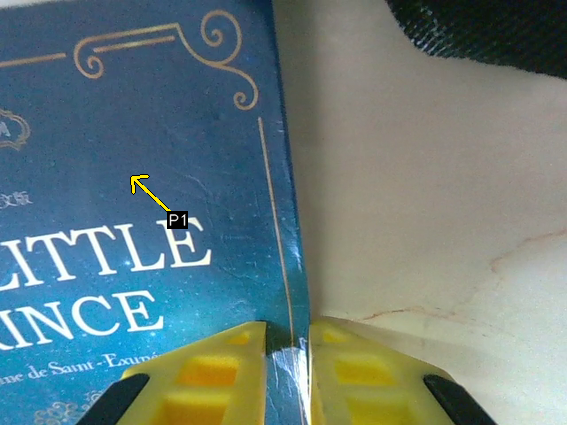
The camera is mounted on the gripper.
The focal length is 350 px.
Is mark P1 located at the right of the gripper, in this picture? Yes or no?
no
